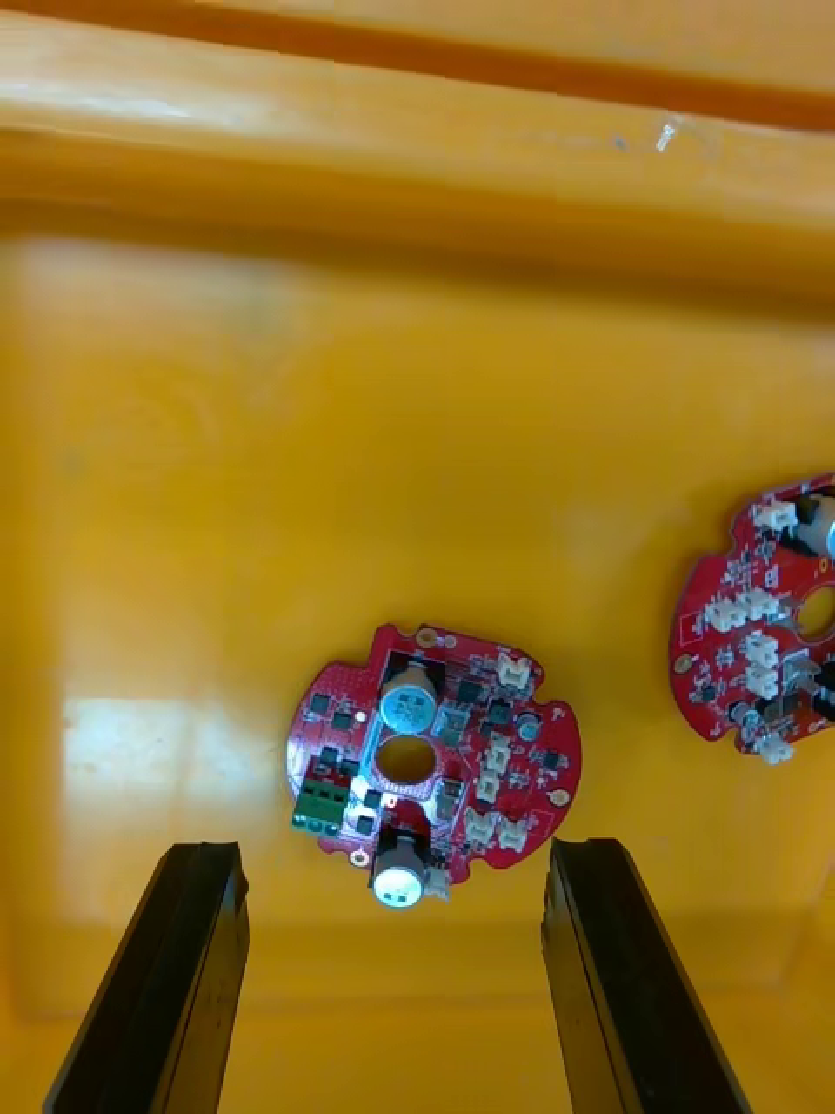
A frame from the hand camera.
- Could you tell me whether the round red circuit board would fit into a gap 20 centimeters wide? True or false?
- True
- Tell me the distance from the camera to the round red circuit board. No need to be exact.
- 21 centimeters
